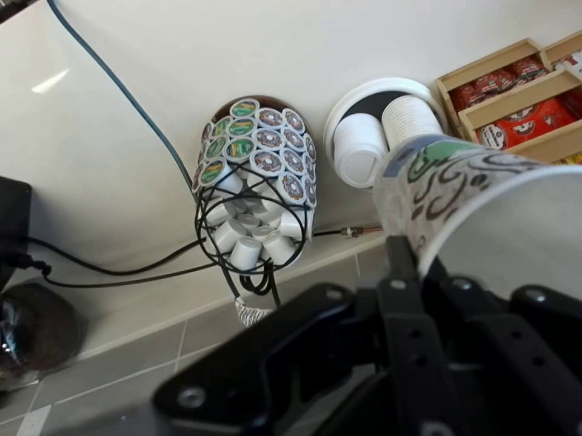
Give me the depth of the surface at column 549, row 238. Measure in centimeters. About 18.9 cm.
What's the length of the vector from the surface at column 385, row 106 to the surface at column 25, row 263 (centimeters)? About 78.4 cm.
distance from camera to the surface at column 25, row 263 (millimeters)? About 951 mm.
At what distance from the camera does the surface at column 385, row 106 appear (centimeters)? About 77.2 cm.
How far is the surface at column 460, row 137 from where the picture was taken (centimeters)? About 71.8 cm.
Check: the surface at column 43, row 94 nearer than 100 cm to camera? Yes.
